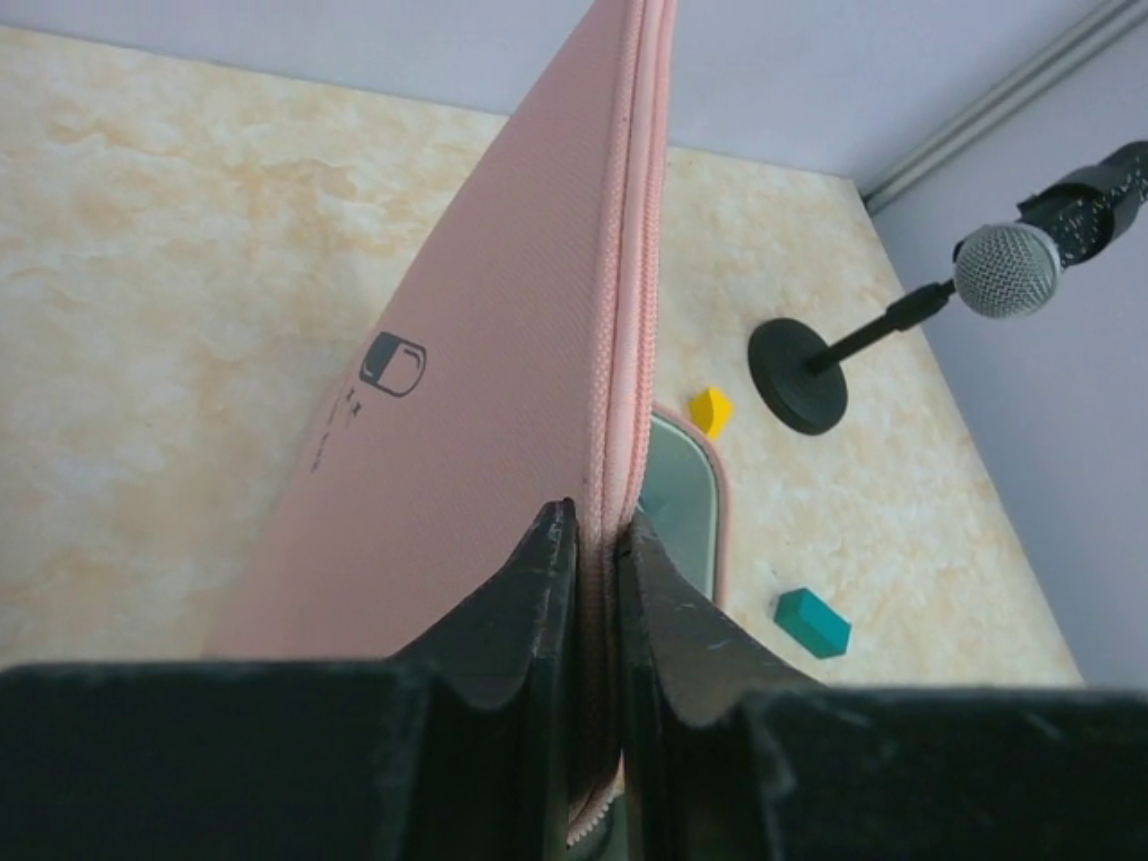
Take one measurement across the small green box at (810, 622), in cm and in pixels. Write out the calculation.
Actual size ≈ 5.9 cm
Opposite edges: (780, 597), (845, 650)
Apparent size = sqrt((845 - 780)^2 + (650 - 597)^2) = 84 px
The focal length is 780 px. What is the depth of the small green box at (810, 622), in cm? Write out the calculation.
Distance from the camera = focal length * actual size / apparent size = 780 * 5.9 / 84 = 54.8 cm
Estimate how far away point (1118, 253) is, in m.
0.754
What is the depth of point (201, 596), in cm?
36.3
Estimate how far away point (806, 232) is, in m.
0.806
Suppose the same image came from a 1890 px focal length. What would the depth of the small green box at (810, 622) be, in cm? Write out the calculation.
Distance from the camera = focal length * actual size / apparent size = 1890 * 5.9 / 84 = 132.8 cm
